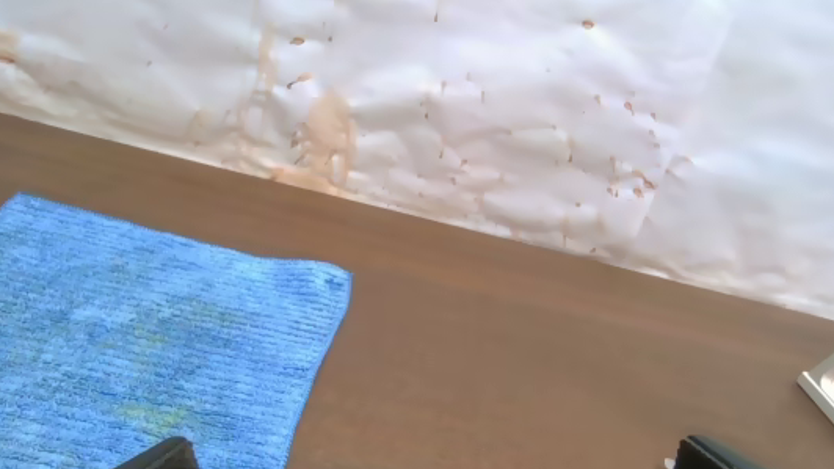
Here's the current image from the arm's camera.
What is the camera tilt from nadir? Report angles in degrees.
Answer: 64 deg.
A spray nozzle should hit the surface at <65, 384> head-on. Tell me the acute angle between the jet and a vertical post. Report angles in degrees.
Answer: 0 deg.
